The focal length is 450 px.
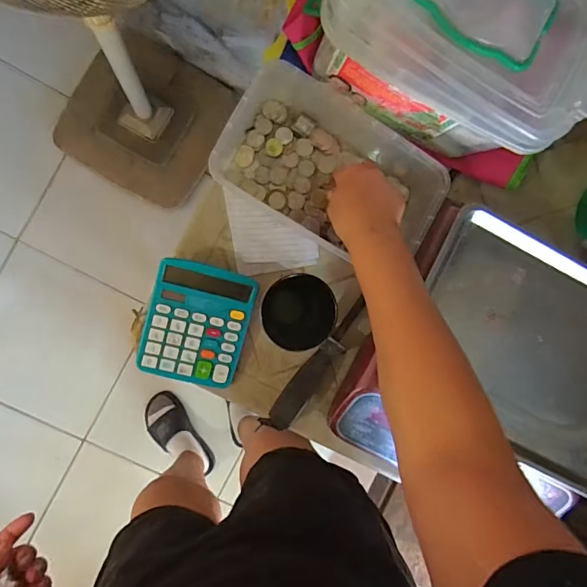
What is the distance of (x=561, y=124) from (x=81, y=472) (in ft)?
4.170

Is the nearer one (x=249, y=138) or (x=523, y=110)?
(x=523, y=110)

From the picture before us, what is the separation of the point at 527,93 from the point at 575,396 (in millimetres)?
347

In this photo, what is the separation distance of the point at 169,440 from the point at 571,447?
0.958m

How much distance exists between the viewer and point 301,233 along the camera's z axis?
556 millimetres

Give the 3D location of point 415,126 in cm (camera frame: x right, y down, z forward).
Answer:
(14.3, -19.5, 52.0)

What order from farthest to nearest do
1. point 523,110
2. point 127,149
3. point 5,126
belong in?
1. point 5,126
2. point 127,149
3. point 523,110

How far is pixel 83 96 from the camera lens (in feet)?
3.535

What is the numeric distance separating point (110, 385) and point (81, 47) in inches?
39.15

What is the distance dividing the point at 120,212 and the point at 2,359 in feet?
1.613

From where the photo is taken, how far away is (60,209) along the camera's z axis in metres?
1.141

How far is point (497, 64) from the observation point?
0.423 meters

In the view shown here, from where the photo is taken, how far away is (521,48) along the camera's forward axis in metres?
0.465

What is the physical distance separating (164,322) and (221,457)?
0.787m

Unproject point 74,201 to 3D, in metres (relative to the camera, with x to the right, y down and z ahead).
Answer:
(-0.560, -0.234, 1.140)

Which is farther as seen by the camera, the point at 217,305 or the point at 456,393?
the point at 217,305

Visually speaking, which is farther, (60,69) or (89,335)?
(60,69)

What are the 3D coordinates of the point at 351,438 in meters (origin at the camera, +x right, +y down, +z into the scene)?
(0.072, 0.180, 0.564)

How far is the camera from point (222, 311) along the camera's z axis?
0.541 meters

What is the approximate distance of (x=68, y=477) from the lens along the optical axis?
1180mm

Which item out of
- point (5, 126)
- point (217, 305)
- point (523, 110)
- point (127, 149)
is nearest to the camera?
point (523, 110)

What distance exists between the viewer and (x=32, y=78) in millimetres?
1282

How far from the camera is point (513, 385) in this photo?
0.532 metres
